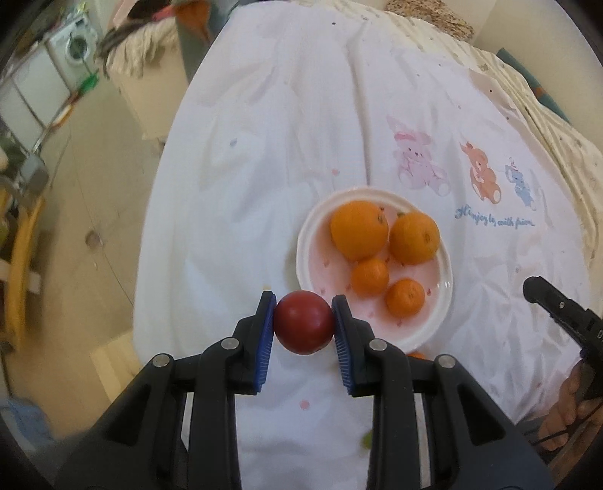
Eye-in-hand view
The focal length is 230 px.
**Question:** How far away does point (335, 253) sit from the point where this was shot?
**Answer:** That's 259 mm.

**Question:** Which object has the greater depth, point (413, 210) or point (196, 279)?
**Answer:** It would be point (413, 210).

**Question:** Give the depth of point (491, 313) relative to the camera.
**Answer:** I'd estimate 251 mm.

